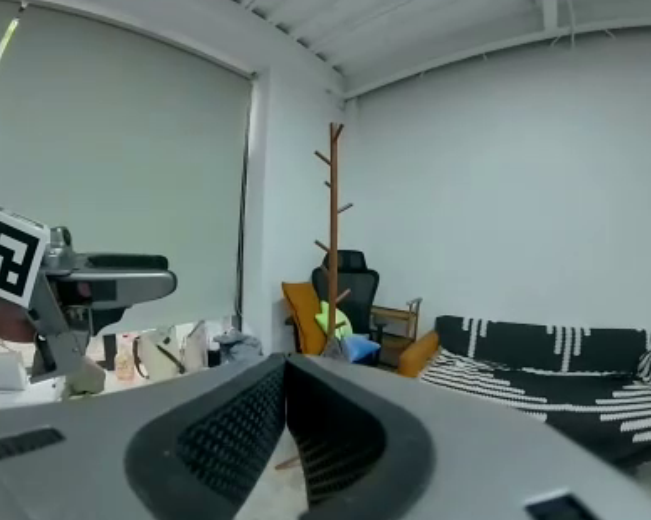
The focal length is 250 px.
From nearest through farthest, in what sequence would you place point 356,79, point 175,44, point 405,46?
point 175,44
point 405,46
point 356,79

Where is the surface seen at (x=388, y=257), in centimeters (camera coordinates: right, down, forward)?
(59.1, -2.0, 239.2)

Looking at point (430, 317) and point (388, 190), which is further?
point (388, 190)

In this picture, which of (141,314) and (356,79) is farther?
(356,79)

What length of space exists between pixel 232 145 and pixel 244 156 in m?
0.140

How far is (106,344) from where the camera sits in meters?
1.176

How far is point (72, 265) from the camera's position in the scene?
17.0 centimetres

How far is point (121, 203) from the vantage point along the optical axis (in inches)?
48.19

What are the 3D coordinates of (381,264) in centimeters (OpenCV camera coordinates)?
(53.6, 4.3, 243.6)

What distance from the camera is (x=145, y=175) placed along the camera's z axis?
51.95 inches

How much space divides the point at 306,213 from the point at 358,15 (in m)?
1.739

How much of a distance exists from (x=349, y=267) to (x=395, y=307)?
62.1 cm

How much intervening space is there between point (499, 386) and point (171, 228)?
2.320 meters

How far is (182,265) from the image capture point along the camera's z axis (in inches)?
61.80

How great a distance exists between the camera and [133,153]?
1.242 m

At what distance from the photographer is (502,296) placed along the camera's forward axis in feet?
5.904

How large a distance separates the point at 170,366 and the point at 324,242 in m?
1.591

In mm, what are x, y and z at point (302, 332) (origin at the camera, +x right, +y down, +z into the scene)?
(-142, 482, 1654)

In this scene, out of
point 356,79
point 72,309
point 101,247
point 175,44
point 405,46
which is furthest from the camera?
point 356,79

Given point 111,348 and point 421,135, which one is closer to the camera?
point 111,348

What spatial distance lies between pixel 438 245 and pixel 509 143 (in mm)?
1006

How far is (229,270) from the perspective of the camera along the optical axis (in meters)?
1.872

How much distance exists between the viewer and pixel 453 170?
1999 millimetres
